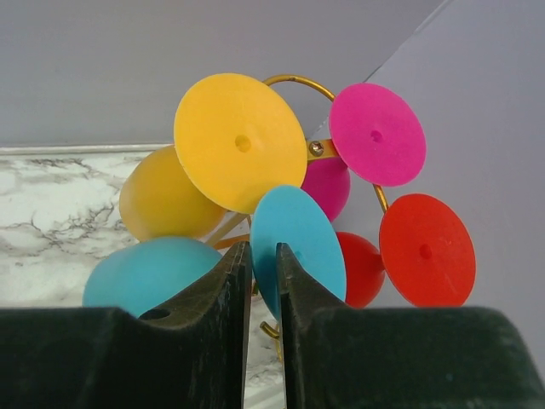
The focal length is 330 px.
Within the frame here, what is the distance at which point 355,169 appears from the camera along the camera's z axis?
206 mm

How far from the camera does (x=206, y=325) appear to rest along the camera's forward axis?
6.2 cm

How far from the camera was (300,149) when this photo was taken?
189 mm

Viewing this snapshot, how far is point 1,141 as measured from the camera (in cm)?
42.5

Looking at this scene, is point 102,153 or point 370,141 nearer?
point 370,141

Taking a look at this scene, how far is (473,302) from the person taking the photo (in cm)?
38.4

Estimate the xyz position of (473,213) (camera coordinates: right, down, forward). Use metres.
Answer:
(0.224, 0.007, 0.375)

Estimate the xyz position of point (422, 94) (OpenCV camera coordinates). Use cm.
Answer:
(18.4, -14.0, 41.2)

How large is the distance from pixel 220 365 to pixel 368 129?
0.188 metres

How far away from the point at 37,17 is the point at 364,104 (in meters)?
0.282

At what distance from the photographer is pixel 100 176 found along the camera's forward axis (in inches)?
18.39

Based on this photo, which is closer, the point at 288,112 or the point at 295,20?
the point at 288,112

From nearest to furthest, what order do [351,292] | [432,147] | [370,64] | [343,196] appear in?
[351,292], [343,196], [432,147], [370,64]

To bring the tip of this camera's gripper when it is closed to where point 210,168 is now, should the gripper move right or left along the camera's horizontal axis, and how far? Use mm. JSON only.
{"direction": "left", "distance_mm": 24}

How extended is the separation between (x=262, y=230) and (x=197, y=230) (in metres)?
0.104

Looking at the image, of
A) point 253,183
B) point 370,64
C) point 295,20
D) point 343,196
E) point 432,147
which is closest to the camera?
point 253,183

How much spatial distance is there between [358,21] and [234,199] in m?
0.314

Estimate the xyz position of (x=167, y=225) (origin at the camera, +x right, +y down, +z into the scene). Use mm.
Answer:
(-77, 13, 239)

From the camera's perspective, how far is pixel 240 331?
0.105 meters

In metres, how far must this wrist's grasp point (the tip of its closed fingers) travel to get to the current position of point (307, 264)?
0.029

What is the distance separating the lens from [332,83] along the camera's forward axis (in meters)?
0.480

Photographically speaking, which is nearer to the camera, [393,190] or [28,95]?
[28,95]

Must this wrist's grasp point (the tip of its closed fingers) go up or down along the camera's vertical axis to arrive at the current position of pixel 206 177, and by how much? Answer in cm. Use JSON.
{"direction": "up", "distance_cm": 3.3}

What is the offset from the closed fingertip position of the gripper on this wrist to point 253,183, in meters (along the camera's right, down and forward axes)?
(-0.005, -0.031, 0.019)

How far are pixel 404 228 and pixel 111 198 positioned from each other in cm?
40.3

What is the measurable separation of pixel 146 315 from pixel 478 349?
6.2 centimetres

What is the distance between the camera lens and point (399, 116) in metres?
0.232
